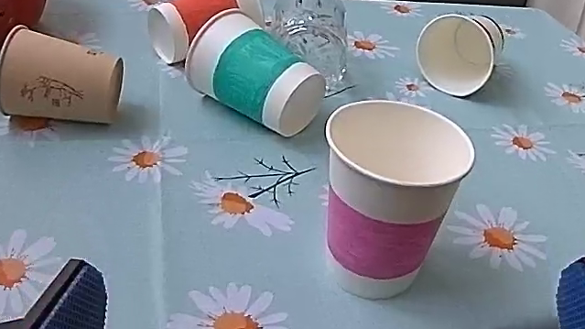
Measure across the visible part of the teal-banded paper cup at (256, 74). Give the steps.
Physical size ≈ 5.9 cm
Edge pixels: (234, 109), (278, 41)
Apparent size = √((278 − 234)² + (109 − 41)²) = 81 px
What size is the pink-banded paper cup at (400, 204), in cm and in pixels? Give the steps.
Physical size ≈ 10.3 cm
Edge pixels: (400, 102), (401, 291)
Apparent size = √((401 − 400)² + (291 − 102)²) = 189 px
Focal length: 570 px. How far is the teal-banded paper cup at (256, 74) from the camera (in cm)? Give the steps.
Distance = focal length × physical size / apparent size = 570 × 5.9 / 81 = 41.5 cm
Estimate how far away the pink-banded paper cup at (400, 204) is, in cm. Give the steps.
Distance = focal length × physical size / apparent size = 570 × 10.3 / 189 = 31.1 cm
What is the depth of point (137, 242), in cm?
31.2
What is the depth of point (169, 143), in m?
0.401
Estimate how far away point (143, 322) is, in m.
0.263
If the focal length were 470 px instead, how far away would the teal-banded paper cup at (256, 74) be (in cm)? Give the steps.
Distance = focal length × physical size / apparent size = 470 × 5.9 / 81 = 34.2 cm
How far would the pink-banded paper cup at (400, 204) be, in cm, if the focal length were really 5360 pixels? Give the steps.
Distance = focal length × physical size / apparent size = 5360 × 10.3 / 189 = 292.1 cm
